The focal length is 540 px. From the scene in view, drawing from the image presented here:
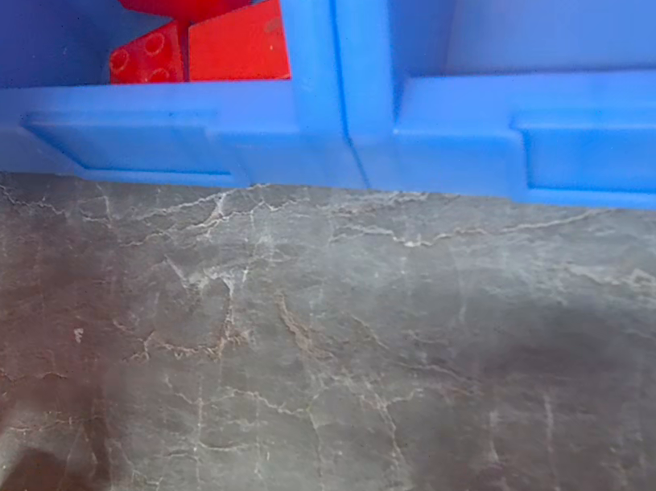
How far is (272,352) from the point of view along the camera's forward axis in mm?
186

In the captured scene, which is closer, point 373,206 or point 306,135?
point 306,135

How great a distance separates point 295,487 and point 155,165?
0.113 metres

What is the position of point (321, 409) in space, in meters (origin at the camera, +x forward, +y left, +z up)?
(0.174, 0.003, -0.051)

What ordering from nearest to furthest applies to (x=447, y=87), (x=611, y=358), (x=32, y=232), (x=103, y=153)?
(x=447, y=87) < (x=611, y=358) < (x=103, y=153) < (x=32, y=232)

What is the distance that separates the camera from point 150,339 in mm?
200

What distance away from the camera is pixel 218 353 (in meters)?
0.191

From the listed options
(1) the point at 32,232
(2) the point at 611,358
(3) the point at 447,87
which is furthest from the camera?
(1) the point at 32,232

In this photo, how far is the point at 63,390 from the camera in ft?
0.665

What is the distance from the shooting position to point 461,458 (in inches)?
6.25

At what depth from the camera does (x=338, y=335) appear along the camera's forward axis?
7.16 inches

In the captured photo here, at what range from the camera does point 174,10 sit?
0.762ft

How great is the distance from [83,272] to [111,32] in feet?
0.357

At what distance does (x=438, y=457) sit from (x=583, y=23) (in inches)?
5.55

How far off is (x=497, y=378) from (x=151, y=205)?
0.146 m

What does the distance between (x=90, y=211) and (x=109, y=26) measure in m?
0.086

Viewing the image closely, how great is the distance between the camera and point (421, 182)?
0.156 metres

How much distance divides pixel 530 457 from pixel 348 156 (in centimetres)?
9.5

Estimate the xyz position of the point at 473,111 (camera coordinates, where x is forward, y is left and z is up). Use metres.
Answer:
(0.133, -0.033, 0.029)

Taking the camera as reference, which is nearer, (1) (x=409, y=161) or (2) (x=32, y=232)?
(1) (x=409, y=161)

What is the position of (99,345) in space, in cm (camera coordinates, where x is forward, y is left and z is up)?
(20.5, 9.1, -3.7)

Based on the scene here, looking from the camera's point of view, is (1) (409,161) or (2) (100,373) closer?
(1) (409,161)

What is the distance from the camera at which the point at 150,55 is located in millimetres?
215
